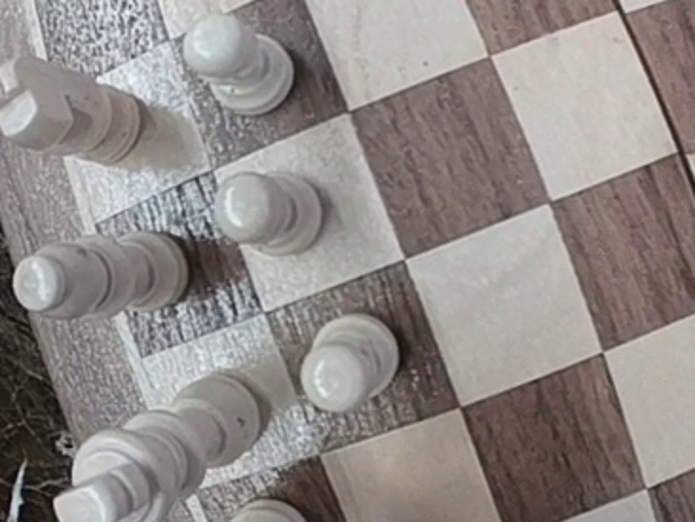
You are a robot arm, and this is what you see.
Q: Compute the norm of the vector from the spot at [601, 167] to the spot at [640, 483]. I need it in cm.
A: 6.3
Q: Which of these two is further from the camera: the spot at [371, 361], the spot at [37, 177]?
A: spot at [37, 177]
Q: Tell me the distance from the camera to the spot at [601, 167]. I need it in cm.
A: 11.7
